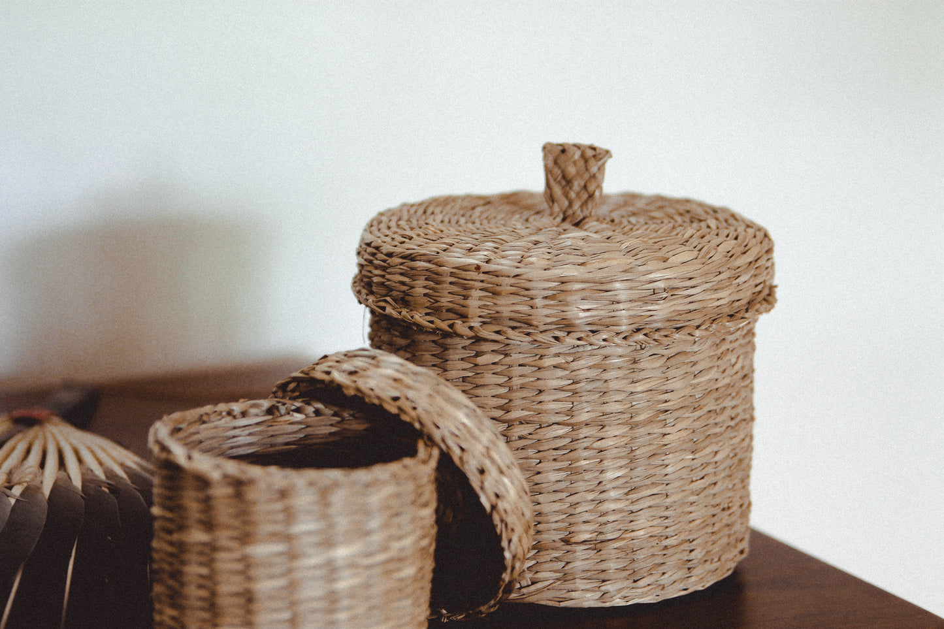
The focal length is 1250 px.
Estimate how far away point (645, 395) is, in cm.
51.8
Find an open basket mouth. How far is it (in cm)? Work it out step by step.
Location: (297, 434)
Endpoints: (169, 429), (428, 446)
Size in the image = sqrt((428 - 169)**2 + (446 - 429)**2) = 260 px
Real size ~ 10.5 cm
Distance = focal length * real size / size in the image = 1250 * 10.5 / 260 = 50.5 cm
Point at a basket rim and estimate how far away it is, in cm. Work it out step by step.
Location: (261, 471)
Endpoints: (148, 434), (434, 463)
Size in the image = sqrt((434 - 148)**2 + (463 - 434)**2) = 287 px
Real size ~ 10.0 cm
Distance = focal length * real size / size in the image = 1250 * 10.0 / 287 = 43.6 cm
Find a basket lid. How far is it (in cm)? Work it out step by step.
Location: (566, 260)
Endpoints: (358, 260), (772, 260)
Size in the image = 772 - 358 = 414 px
Real size ~ 17.2 cm
Distance = focal length * real size / size in the image = 1250 * 17.2 / 414 = 51.9 cm
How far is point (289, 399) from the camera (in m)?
0.506
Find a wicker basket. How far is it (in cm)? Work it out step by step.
Location: (592, 364)
Endpoints: (490, 197), (720, 575)
Size in the image = sqrt((720 - 490)**2 + (575 - 197)**2) = 442 px
Real size ~ 18.6 cm
Distance = focal length * real size / size in the image = 1250 * 18.6 / 442 = 52.6 cm
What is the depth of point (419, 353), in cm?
52.8
